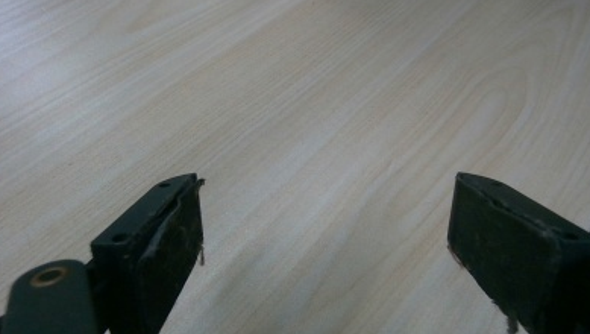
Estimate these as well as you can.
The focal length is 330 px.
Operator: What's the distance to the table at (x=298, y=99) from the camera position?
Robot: 17.0 centimetres
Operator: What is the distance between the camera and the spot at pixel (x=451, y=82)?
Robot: 17.9 centimetres
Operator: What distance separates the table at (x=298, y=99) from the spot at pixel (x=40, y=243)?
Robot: 12.8 centimetres
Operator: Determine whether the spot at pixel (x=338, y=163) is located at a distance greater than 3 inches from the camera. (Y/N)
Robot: Y
